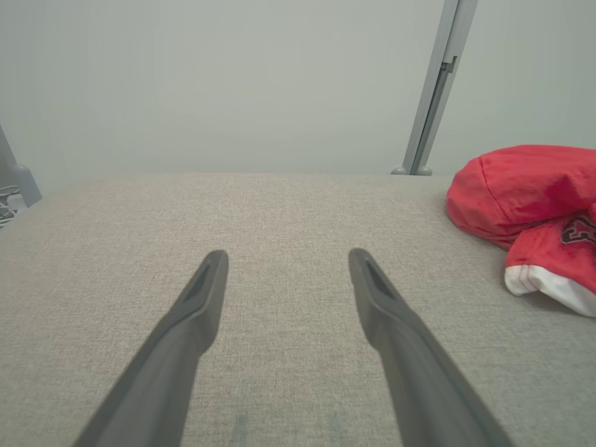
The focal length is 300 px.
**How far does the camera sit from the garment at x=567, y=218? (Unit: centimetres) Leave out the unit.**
24.6

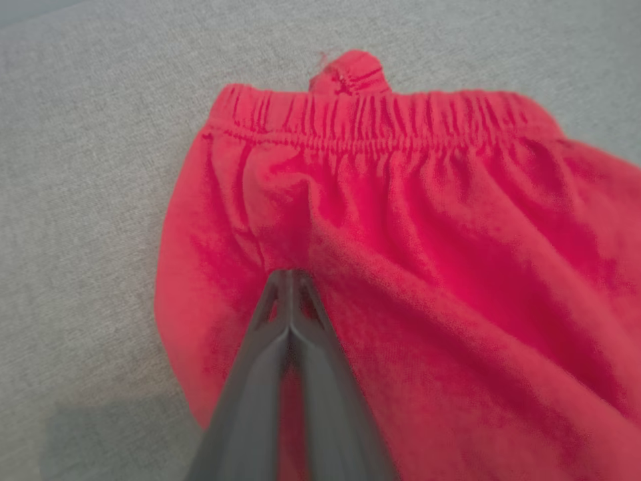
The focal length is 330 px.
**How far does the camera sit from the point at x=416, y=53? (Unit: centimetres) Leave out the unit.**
19.4

